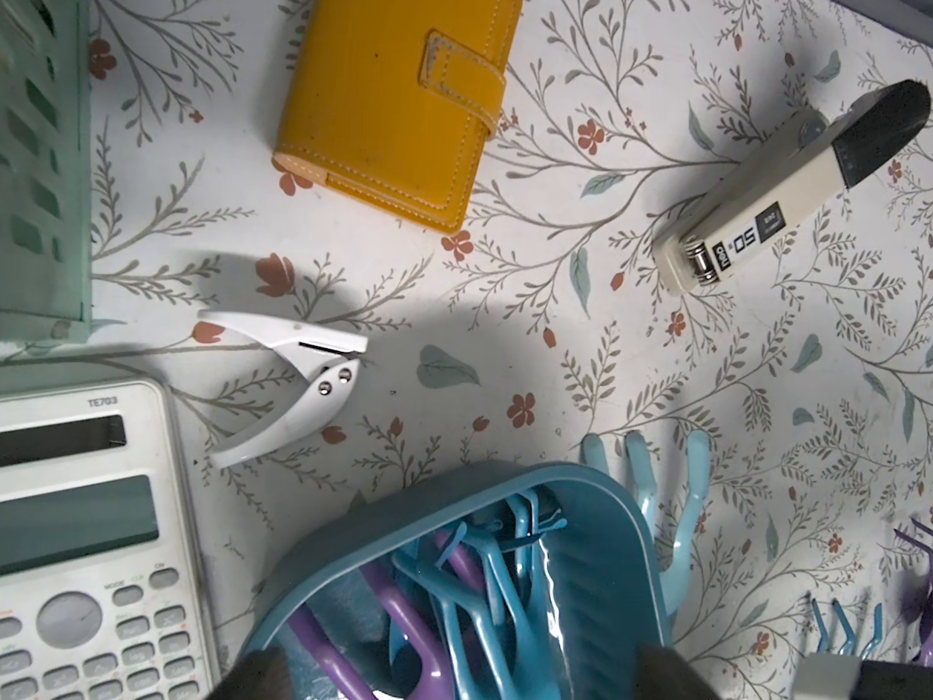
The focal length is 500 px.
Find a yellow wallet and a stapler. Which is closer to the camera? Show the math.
Yellow wallet: at (397, 77), depth ≈ 18.7 cm
Stapler: at (791, 185), depth ≈ 24.1 cm
Comparison: 18.7 < 24.1
Closer to the camera: yellow wallet
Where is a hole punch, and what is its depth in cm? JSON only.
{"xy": [328, 384], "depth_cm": 18.7}
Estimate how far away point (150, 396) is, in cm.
17.1
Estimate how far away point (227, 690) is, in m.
0.081
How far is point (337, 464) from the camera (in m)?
0.211
